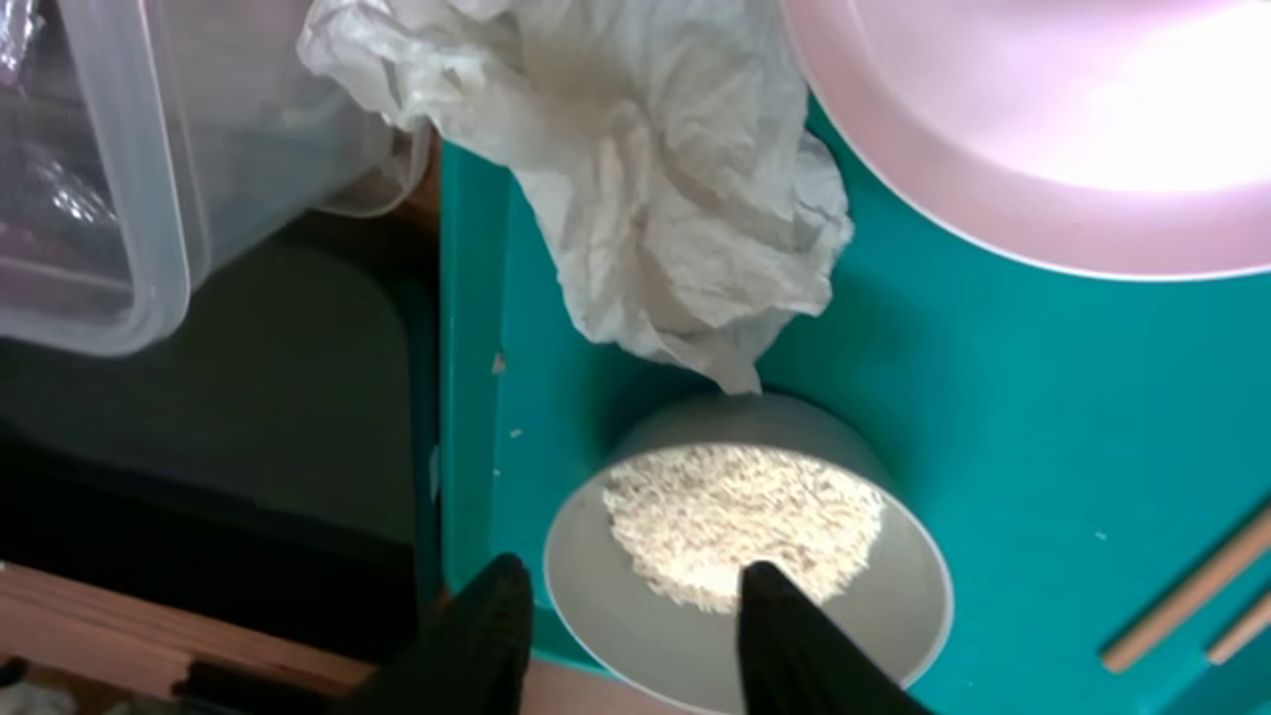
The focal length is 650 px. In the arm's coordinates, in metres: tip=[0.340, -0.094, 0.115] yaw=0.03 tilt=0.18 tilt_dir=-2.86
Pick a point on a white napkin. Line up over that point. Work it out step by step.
White napkin: pixel (628, 98)
Where the gripper would land: (697, 320)
Gap right in the image ≈ -0.019 m
Gap up in the image ≈ 0.056 m
Image right, in the arm's axes = (cos(yaw), sin(yaw)) = (cos(0.03), sin(0.03)) = (1.000, 0.030)
Image up, in the arm's axes = (-sin(yaw), cos(yaw)) = (-0.030, 1.000)
Move = gap right · image right + gap up · image up = -0.019 · (1.000, 0.030) + 0.056 · (-0.030, 1.000) = (-0.021, 0.055) m
Target = tip + move = (0.340, -0.094) + (-0.021, 0.055) = (0.319, -0.039) m
Distance to move = √((-0.021)² + 0.055²) = 0.059 m
Lined up before moving (within 0.02 m)? 0.059 ≥ 0.02, so no
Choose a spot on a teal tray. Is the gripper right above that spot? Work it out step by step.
Teal tray: pixel (1053, 396)
Where the gripper would land: (697, 320)
Gap right in the image ≈ 0.106 m
Gap up in the image ≈ -0.025 m
Image right, in the arm's axes = (cos(yaw), sin(yaw)) = (cos(0.03), sin(0.03)) = (1.000, 0.030)
Image up, in the arm's axes = (-sin(yaw), cos(yaw)) = (-0.030, 1.000)
Move = gap right · image right + gap up · image up = 0.106 · (1.000, 0.030) + (-0.025) · (-0.030, 1.000) = (0.107, -0.022) m
Target = tip + move = (0.340, -0.094) + (0.107, -0.022) = (0.447, -0.116) m
Distance to move = √(0.107² + (-0.022)²) = 0.109 m
Lined up (within 0.02 m)? 0.109 ≥ 0.02, so no
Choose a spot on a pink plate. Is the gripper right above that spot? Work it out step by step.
Pink plate: pixel (1057, 120)
Where the gripper would land: (697, 320)
Gap right in the image ≈ 0.082 m
Gap up in the image ≈ 0.054 m
Image right, in the arm's axes = (cos(yaw), sin(yaw)) = (cos(0.03), sin(0.03)) = (1.000, 0.030)
Image up, in the arm's axes = (-sin(yaw), cos(yaw)) = (-0.030, 1.000)
Move = gap right · image right + gap up · image up = 0.082 · (1.000, 0.030) + 0.054 · (-0.030, 1.000) = (0.080, 0.056) m
Target = tip + move = (0.340, -0.094) + (0.080, 0.056) = (0.420, -0.038) m
Distance to move = √(0.080² + 0.056²) = 0.098 m
Lined up (within 0.02 m)? 0.098 ≥ 0.02, so no
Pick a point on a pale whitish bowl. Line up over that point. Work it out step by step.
Pale whitish bowl: pixel (660, 642)
Where the gripper would land: (697, 320)
Gap right in the image ≈ -0.006 m
Gap up in the image ≈ -0.123 m
Image right, in the arm's axes = (cos(yaw), sin(yaw)) = (cos(0.03), sin(0.03)) = (1.000, 0.030)
Image up, in the arm's axes = (-sin(yaw), cos(yaw)) = (-0.030, 1.000)
Move = gap right · image right + gap up · image up = -0.006 · (1.000, 0.030) + (-0.123) · (-0.030, 1.000) = (-0.002, -0.123) m
Target = tip + move = (0.340, -0.094) + (-0.002, -0.123) = (0.338, -0.217) m
Distance to move = √((-0.002)² + (-0.123)²) = 0.123 m
Lined up before moving (within 0.02 m)? 0.123 ≥ 0.02, so no
